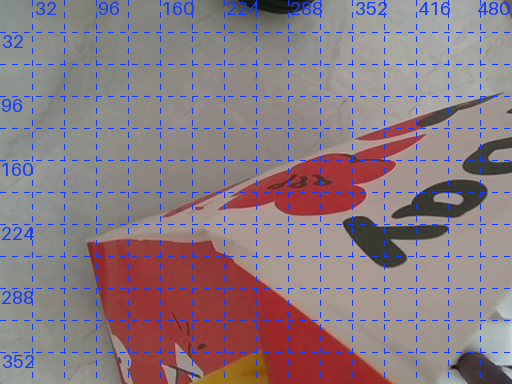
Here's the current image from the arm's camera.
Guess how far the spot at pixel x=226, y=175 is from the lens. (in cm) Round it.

33

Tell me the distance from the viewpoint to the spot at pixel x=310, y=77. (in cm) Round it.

36

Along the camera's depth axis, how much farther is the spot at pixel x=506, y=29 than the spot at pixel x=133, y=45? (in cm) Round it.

13

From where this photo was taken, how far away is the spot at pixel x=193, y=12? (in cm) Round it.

33

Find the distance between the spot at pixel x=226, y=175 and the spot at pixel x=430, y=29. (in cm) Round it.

24

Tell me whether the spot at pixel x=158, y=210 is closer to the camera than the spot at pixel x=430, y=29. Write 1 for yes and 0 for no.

1

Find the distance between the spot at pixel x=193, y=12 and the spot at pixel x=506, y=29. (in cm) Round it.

31

